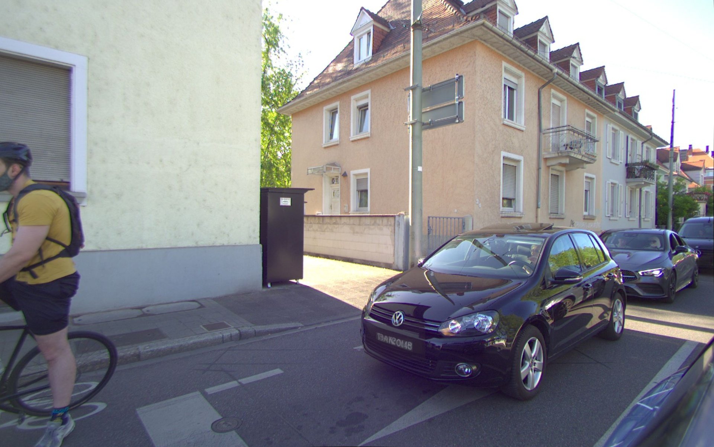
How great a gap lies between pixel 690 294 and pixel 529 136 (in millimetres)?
8095

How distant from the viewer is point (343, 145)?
17.4 m

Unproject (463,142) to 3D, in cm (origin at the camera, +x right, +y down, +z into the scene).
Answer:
(375, -250, 1244)

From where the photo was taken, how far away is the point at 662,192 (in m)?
31.2

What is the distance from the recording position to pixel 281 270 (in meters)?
7.51

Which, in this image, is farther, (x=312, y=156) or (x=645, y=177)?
(x=645, y=177)

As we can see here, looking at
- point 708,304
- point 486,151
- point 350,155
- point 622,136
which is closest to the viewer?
point 708,304

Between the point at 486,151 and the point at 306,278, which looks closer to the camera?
the point at 306,278

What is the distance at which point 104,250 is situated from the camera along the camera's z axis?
18.2 ft

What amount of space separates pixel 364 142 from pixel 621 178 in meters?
17.0

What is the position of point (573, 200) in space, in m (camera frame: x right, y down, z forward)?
(10.51, -0.84, 17.50)

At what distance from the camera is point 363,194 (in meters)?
17.0

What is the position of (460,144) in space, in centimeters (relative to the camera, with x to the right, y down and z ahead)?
(369, -244, 1254)

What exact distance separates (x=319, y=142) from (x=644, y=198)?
23.1m

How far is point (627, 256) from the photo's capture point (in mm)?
7417

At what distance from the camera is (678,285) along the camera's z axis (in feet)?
24.0

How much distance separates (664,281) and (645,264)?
0.40m

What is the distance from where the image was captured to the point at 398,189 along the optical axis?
14.7 meters

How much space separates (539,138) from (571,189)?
3.91 m

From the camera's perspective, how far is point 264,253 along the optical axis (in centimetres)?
745

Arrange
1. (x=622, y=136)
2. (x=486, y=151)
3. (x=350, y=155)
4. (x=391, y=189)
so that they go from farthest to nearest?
(x=622, y=136), (x=350, y=155), (x=391, y=189), (x=486, y=151)

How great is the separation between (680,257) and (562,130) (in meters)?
10.9
